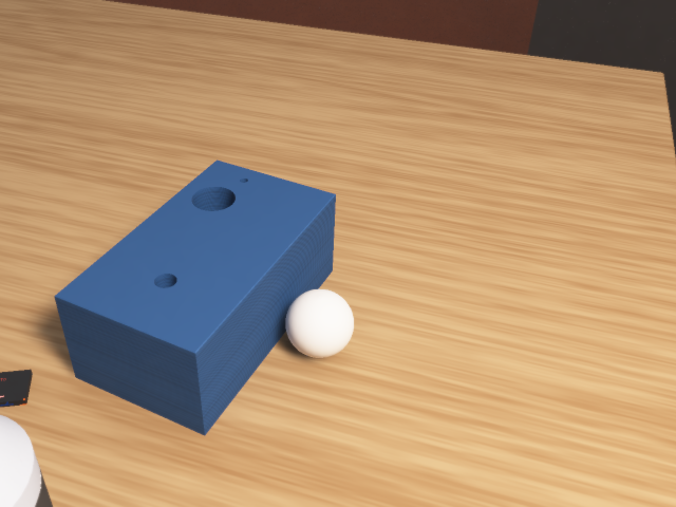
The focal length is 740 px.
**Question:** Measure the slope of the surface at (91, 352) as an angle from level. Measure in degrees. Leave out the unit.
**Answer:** 90

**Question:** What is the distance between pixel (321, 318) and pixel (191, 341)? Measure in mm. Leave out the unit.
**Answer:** 84

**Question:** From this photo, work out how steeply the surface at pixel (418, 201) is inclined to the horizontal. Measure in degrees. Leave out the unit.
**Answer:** 0

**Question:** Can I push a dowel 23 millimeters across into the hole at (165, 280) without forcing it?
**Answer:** no

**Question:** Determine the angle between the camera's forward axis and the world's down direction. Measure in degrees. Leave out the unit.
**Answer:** 52

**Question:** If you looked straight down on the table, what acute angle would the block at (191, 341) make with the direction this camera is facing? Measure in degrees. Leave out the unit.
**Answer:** 24

